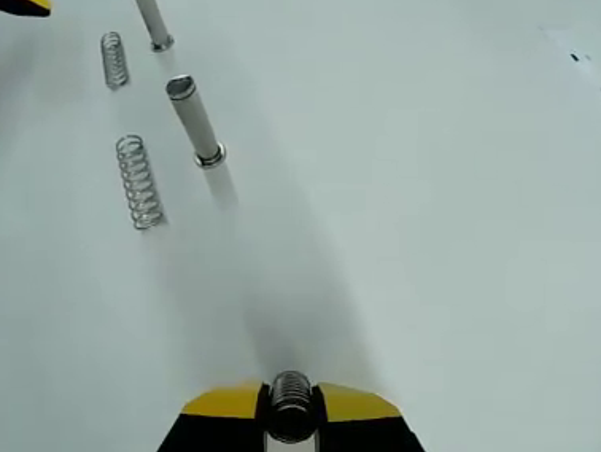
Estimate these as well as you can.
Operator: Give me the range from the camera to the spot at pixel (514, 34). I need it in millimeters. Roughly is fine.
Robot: 248
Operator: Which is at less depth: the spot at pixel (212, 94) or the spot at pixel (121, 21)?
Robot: spot at pixel (212, 94)
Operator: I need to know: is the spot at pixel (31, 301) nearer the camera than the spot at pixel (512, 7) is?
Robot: Yes.
